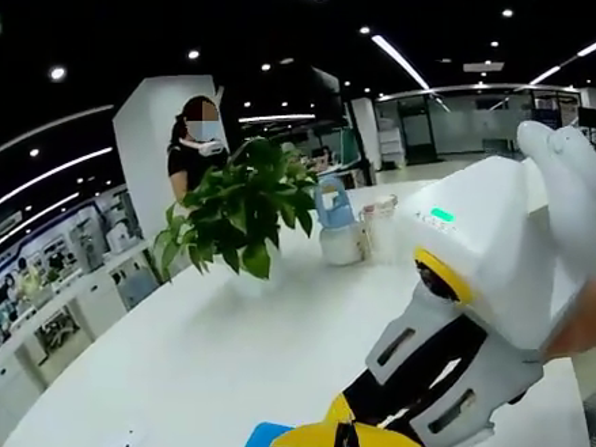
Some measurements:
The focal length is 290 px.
The surface at x=432, y=113 has a depth from the camera of 513.3 centimeters.
When the surface at x=150, y=442 and the surface at x=542, y=314 are compared by camera distance, the farther is the surface at x=150, y=442.
Measured point to point, the surface at x=474, y=124 and the surface at x=542, y=314 are 623.6 centimeters apart.
The surface at x=436, y=273 lies at roughly 8.9 centimeters from the camera.
From the lens, the surface at x=253, y=144 is about 58.9 centimeters away.
The depth of the surface at x=474, y=124 is 481.0 centimeters.
